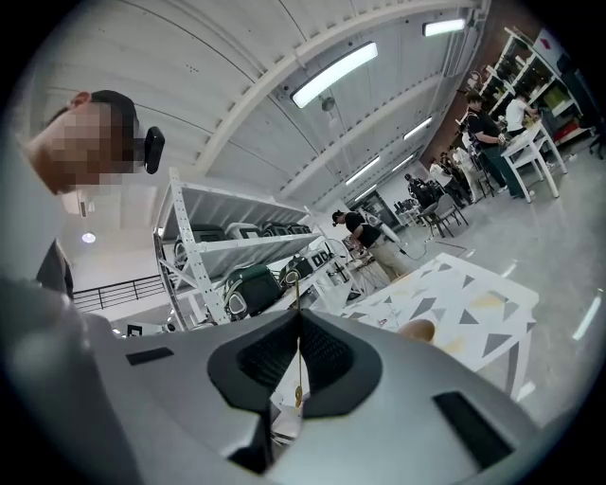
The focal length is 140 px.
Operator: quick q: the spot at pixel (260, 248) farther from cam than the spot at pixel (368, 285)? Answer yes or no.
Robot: No
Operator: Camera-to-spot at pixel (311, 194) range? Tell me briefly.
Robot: Roughly 4.37m from the viewpoint.
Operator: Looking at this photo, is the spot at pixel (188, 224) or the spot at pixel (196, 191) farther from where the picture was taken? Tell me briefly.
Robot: The more distant is the spot at pixel (196, 191).
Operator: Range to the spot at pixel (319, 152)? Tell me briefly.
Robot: 2.71m or so.
